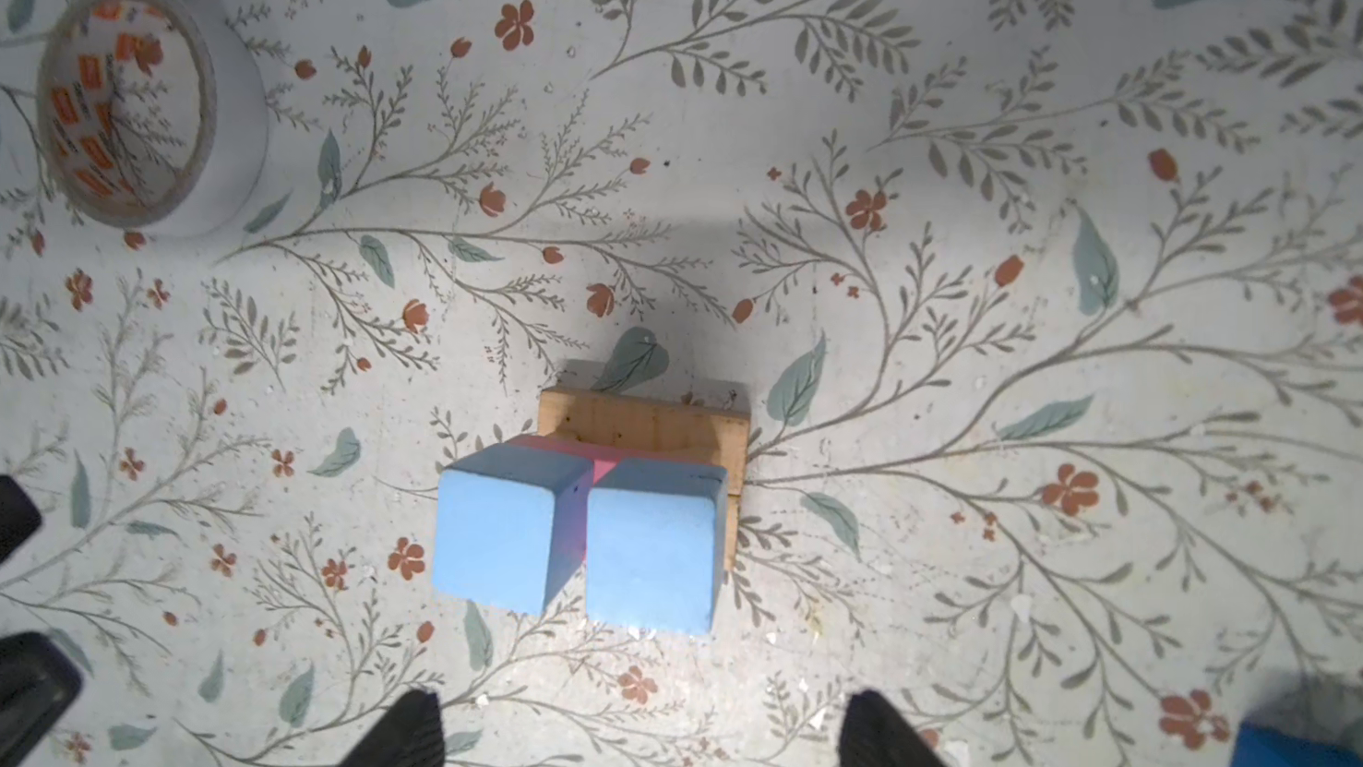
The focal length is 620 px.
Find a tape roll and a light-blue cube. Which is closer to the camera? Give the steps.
Tape roll: pixel (149, 89), depth ≈ 27.2 cm
Light-blue cube: pixel (659, 505), depth ≈ 13.8 cm
Depths: 13.8 < 27.2
Closer: light-blue cube
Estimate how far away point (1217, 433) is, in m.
0.189
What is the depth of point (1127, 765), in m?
0.200
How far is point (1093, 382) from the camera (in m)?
0.196
